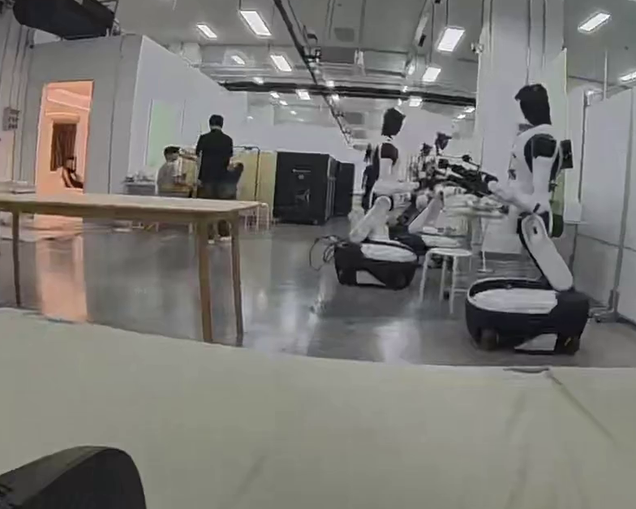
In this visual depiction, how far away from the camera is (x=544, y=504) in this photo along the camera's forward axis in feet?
1.693

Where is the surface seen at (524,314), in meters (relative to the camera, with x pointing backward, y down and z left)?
(-2.265, 0.331, -1.087)

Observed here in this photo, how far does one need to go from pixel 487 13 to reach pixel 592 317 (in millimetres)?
4511

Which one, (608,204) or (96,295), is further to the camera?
(96,295)

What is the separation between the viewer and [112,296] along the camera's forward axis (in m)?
3.383

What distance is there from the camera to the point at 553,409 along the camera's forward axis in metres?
0.800

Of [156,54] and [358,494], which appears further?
[156,54]

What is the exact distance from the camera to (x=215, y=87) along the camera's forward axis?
8099 mm

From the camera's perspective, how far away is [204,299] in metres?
1.987

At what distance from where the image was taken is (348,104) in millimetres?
7700

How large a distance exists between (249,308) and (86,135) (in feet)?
17.209

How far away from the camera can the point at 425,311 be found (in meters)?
3.250

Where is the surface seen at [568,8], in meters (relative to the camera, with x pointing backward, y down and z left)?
(-6.165, -4.156, -4.036)

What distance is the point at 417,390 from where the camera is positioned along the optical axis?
36.45 inches

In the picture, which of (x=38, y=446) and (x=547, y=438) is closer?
(x=38, y=446)

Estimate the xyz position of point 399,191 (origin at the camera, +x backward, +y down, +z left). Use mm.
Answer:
(-3770, -528, -673)

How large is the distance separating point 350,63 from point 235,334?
21.869ft

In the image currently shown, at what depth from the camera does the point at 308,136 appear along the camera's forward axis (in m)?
7.586

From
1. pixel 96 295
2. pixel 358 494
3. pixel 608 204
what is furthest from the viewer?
pixel 96 295

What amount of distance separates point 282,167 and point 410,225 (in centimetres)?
330.1

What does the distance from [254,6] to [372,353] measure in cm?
696.1

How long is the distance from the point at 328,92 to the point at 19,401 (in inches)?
294.96

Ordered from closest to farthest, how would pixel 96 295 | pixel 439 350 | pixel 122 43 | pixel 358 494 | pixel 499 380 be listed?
pixel 358 494 → pixel 499 380 → pixel 439 350 → pixel 96 295 → pixel 122 43
